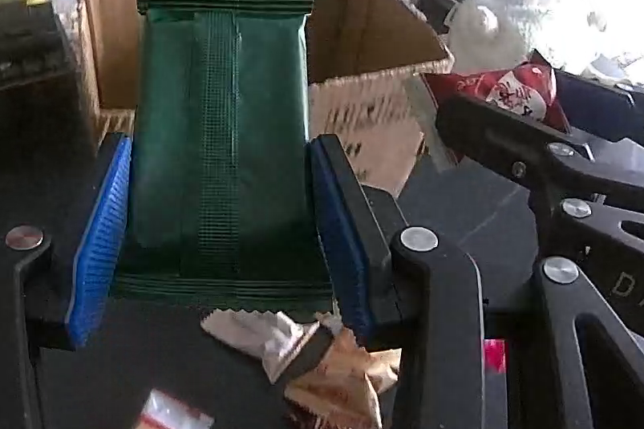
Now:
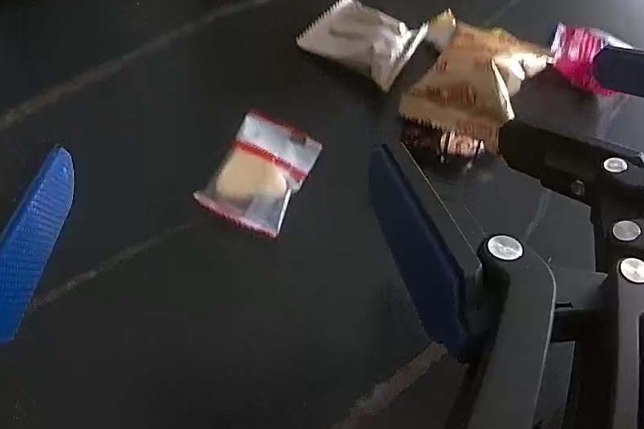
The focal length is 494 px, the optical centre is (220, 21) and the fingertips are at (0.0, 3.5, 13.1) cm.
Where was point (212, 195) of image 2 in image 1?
out of view
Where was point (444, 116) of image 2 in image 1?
[321, 406]
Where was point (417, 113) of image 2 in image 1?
[299, 399]
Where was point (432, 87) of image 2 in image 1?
[312, 385]
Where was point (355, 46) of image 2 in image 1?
[250, 340]
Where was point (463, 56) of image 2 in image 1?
[342, 361]
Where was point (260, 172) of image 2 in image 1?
out of view
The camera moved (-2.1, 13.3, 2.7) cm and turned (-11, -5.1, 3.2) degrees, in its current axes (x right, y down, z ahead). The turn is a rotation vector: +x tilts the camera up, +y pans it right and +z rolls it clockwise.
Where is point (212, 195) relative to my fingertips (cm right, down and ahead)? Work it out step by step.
Same point in image 1: out of view, so can't triangulate
Depth: about 22.5 cm
Right of the camera: about -0.4 cm
Down from the camera: about 8.3 cm
Offset = (right, down, depth) - fingertips = (-0.4, 8.3, 22.5) - (0.0, 3.5, 13.1) = (-0.4, 4.8, 9.4) cm
Between the fingers? no
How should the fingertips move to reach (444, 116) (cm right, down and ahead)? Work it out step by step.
Same point in image 1: (321, 406)
Lens distortion: too large to triangulate
Depth: about 23.4 cm
Right of the camera: about 11.7 cm
Down from the camera: about 4.9 cm
Offset = (right, down, depth) - fingertips = (11.7, 4.9, 23.4) - (0.0, 3.5, 13.1) = (11.7, 1.4, 10.3) cm
Between the fingers? no
